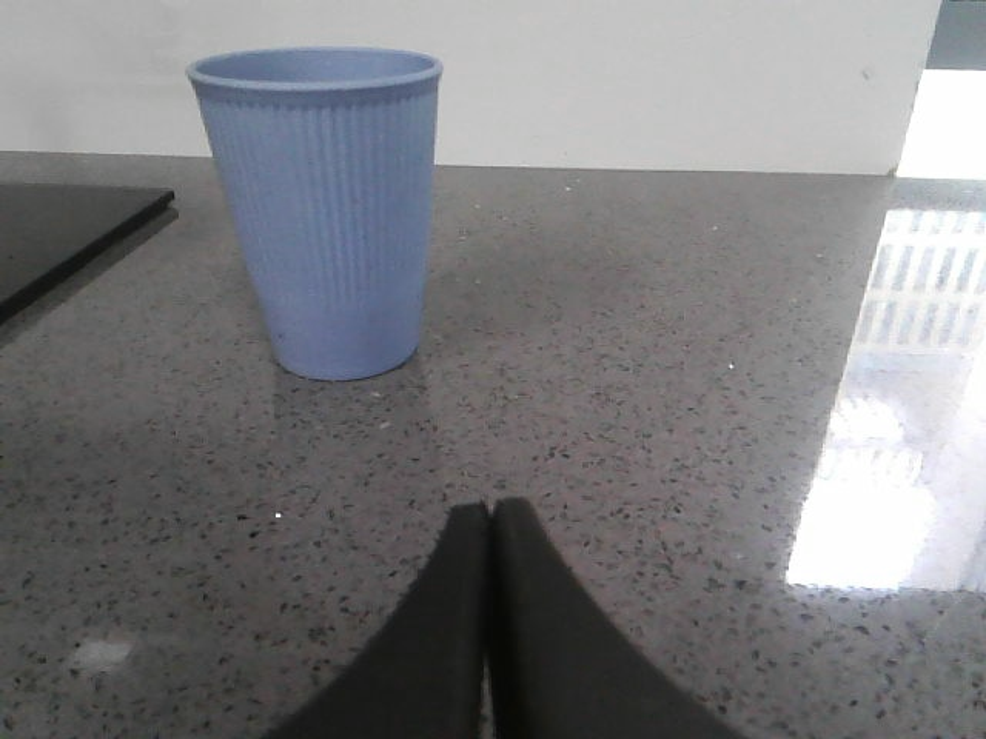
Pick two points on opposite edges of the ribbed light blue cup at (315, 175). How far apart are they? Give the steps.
Physical size ~ 12.1 cm
Edges: (315, 48), (315, 377)
Size in pixels = 377 - 48 = 329 px
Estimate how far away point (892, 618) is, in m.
0.190
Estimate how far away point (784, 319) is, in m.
0.338
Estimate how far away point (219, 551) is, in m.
0.203
